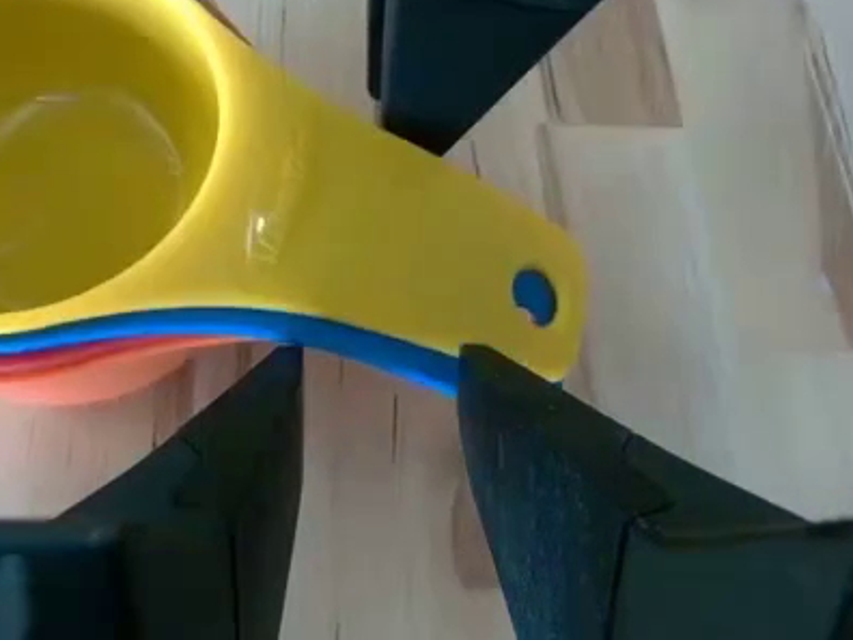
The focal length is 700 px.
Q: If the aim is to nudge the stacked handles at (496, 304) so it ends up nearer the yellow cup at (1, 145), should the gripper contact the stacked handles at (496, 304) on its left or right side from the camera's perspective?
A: Right.
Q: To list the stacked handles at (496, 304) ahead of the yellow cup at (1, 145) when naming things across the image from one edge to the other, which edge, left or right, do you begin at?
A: Right.
